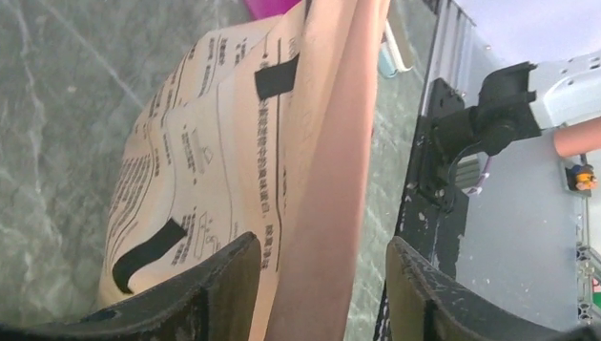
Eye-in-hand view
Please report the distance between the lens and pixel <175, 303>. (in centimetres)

Around 8.4 centimetres

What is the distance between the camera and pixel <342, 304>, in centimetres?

Around 12.0 centimetres

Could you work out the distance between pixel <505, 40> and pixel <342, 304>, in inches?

Around 30.7 inches

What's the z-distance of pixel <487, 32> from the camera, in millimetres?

Around 744 millimetres

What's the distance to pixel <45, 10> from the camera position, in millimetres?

Around 328 millimetres

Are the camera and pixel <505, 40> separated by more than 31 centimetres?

Yes

